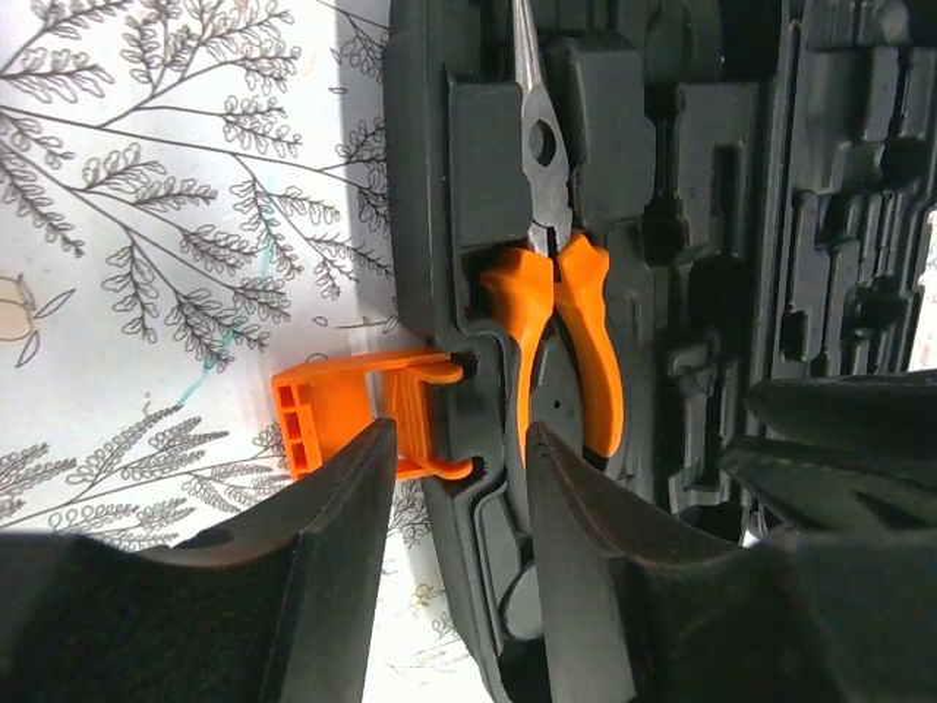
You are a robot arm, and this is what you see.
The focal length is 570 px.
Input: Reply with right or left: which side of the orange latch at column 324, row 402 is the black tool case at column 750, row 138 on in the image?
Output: right
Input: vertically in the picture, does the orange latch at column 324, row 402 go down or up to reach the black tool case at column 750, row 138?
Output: up
